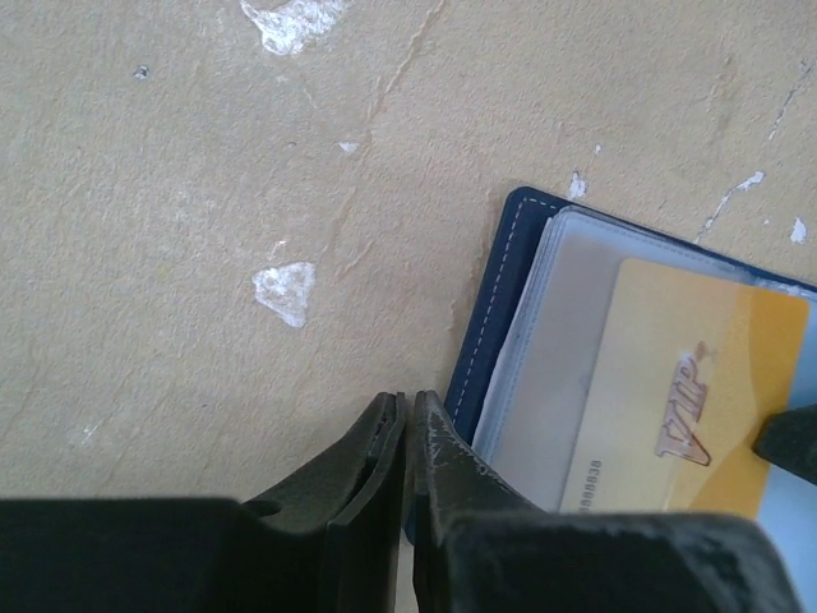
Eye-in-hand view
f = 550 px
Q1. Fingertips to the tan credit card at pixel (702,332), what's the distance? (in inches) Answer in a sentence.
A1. The Euclidean distance from the gripper fingertips to the tan credit card is 3.4 inches.

